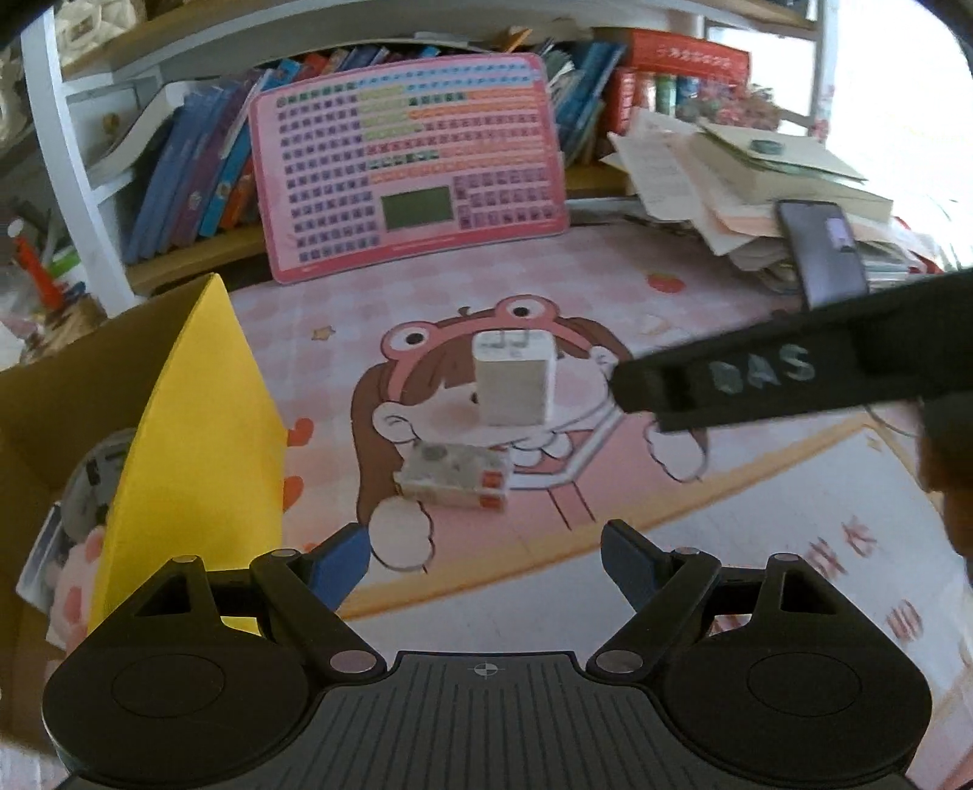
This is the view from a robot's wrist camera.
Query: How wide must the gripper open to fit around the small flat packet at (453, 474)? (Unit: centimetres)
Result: My estimate is 3.3cm.
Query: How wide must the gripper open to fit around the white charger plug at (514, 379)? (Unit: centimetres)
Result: My estimate is 4.3cm.
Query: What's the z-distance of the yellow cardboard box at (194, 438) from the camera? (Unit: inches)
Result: Around 5.9in.
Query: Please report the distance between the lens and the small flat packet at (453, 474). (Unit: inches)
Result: 9.0in or so.
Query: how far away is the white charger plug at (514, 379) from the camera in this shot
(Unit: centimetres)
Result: The white charger plug at (514, 379) sits about 24.3cm away.
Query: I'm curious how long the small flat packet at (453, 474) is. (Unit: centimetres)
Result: around 5.6cm
